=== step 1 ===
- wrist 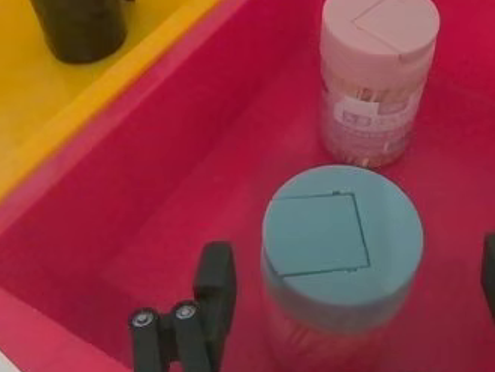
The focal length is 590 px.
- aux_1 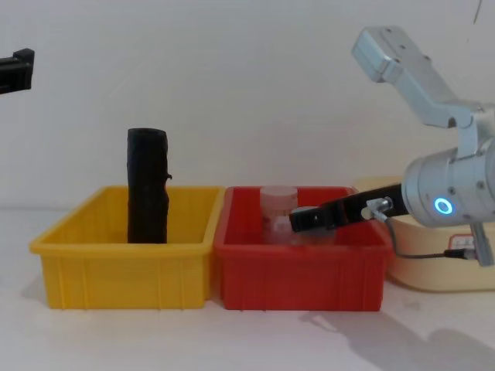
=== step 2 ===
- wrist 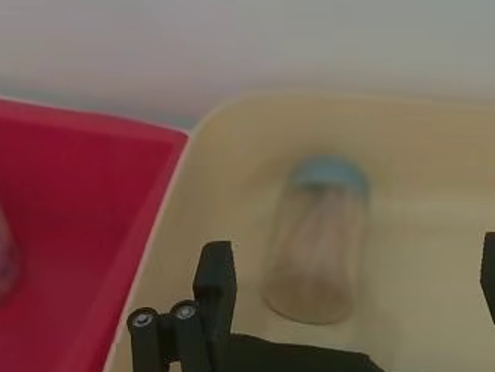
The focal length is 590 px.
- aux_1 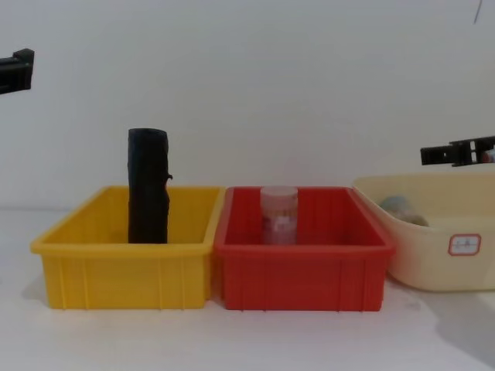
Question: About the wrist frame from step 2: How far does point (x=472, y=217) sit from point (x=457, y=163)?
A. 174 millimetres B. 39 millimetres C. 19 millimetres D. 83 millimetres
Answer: B.

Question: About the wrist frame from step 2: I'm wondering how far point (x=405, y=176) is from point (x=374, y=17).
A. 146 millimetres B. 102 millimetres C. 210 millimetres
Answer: B.

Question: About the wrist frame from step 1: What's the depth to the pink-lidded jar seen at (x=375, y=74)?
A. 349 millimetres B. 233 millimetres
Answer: B.

